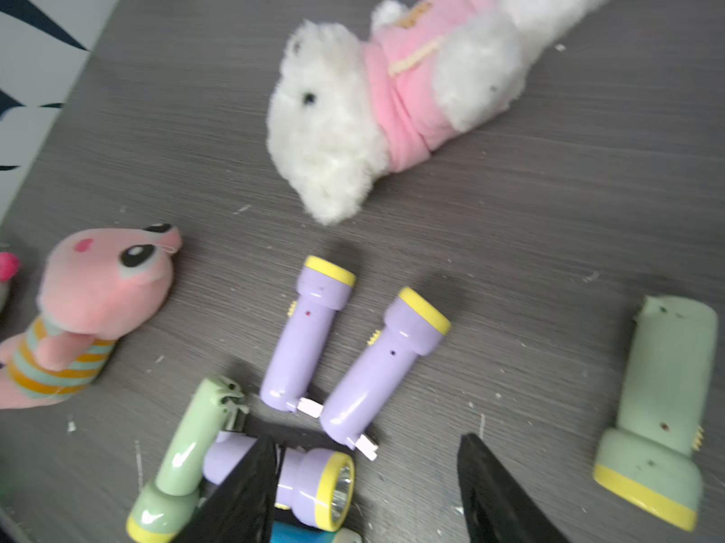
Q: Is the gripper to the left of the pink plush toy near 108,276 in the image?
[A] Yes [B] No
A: B
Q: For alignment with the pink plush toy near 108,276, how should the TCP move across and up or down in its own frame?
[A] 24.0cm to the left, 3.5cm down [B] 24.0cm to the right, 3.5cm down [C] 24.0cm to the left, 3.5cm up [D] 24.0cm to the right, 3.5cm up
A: A
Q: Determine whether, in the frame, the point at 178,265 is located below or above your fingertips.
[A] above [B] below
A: A
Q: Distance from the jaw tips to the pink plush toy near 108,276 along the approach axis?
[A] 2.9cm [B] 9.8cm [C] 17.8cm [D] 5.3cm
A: C
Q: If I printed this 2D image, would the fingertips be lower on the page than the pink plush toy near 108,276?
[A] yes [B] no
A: A
